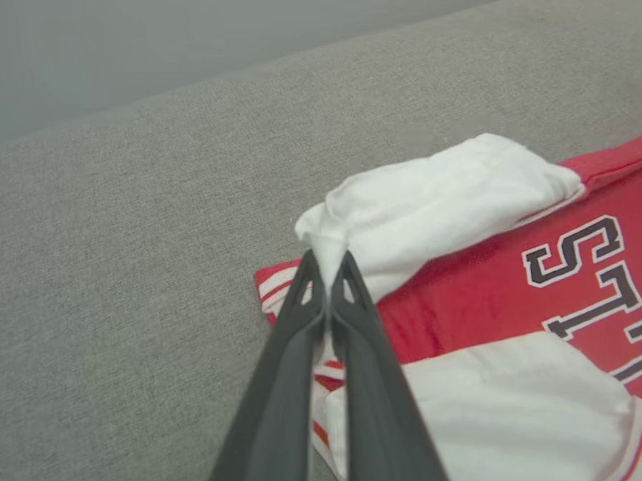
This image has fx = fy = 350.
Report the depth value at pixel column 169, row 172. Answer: About 24.5 centimetres.
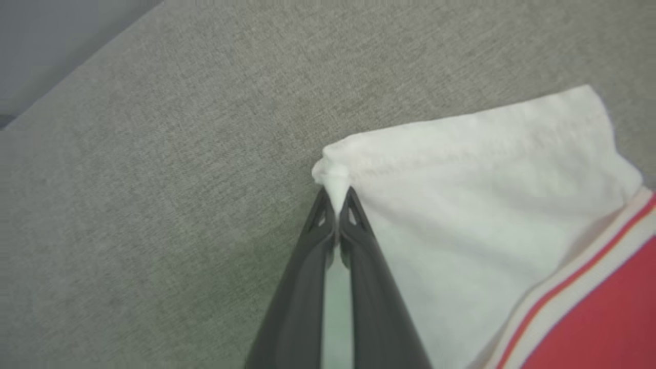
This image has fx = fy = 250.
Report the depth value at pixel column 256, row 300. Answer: About 10.0 centimetres.
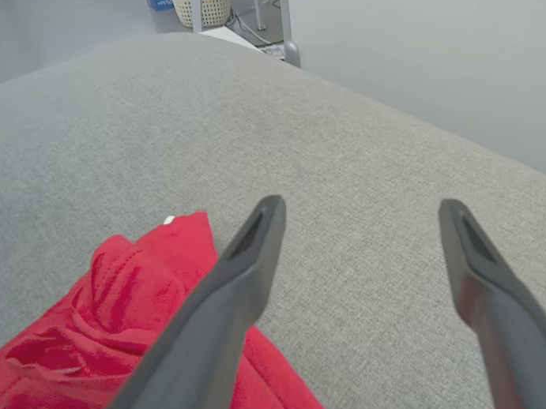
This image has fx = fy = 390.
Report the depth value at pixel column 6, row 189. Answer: About 37.5 centimetres.
